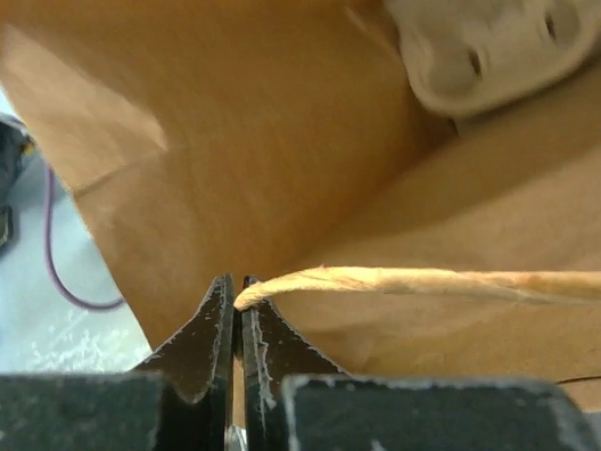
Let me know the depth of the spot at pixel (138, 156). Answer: 18.4 centimeters
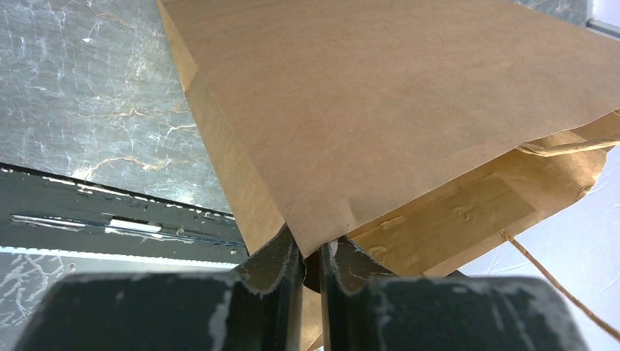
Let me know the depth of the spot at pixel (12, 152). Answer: 32.1 centimeters
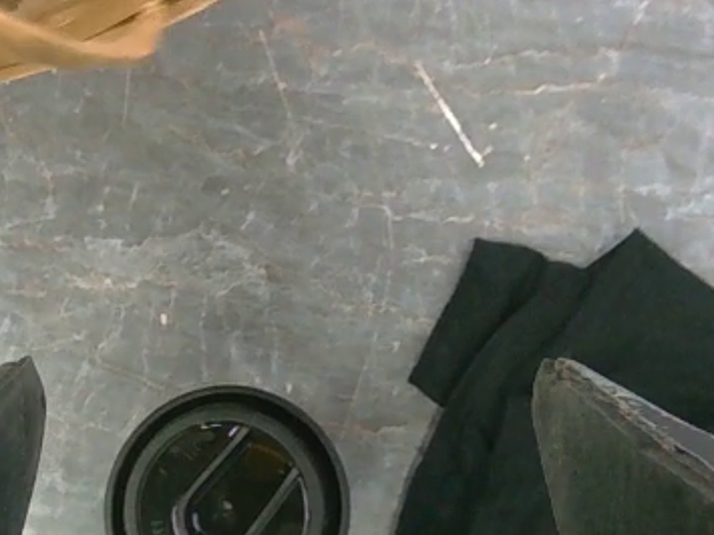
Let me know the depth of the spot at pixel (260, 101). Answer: 47.6 centimeters
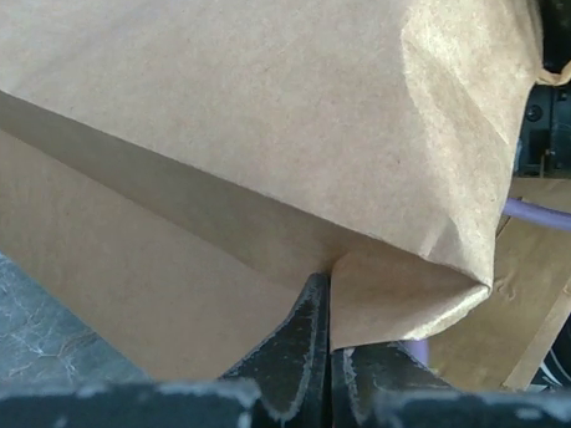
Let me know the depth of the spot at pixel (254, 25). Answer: 13.5 centimeters
